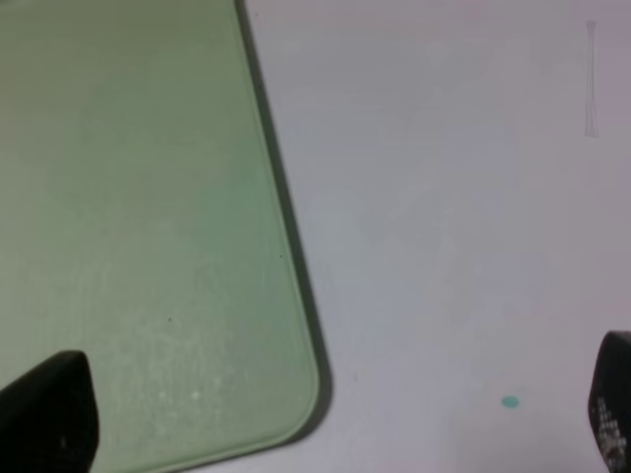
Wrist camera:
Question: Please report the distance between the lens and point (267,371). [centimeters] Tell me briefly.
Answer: Looks like 34.9 cm.

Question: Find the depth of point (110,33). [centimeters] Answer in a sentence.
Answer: It's 44.6 cm away.

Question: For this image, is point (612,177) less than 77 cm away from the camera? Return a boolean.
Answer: true

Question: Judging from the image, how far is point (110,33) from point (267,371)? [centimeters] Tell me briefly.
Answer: About 27.9 cm, straight-line.

